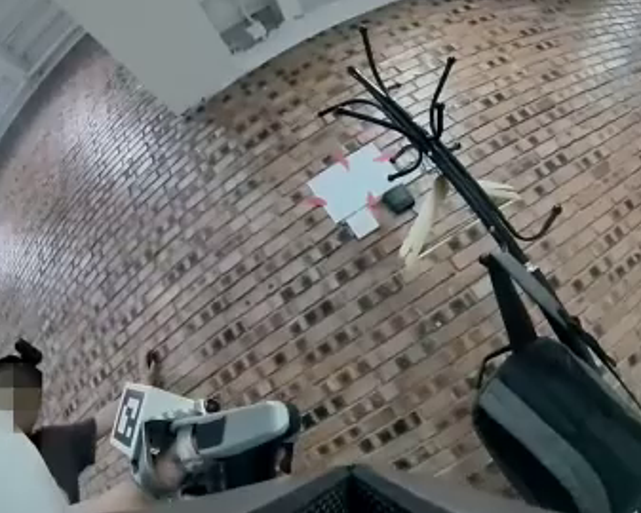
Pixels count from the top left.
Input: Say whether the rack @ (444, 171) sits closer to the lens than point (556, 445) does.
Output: no
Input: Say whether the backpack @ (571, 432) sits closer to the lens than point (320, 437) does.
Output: yes
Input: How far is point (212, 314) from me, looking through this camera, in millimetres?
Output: approx. 1077 millimetres
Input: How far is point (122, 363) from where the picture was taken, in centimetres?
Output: approx. 114.7 centimetres
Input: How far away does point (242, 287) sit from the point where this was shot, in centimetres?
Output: approx. 107.1 centimetres
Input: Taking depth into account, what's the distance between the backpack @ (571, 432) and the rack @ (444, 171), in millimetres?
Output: approx. 637 millimetres
